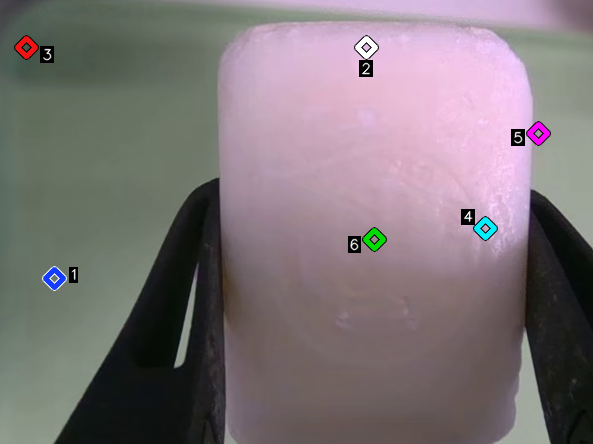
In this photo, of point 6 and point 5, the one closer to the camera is point 6.
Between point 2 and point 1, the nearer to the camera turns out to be point 2.
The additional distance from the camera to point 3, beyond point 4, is 0.15 m.
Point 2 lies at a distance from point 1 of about 0.21 m.
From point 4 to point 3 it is 0.24 m.
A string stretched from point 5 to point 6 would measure 0.22 m.
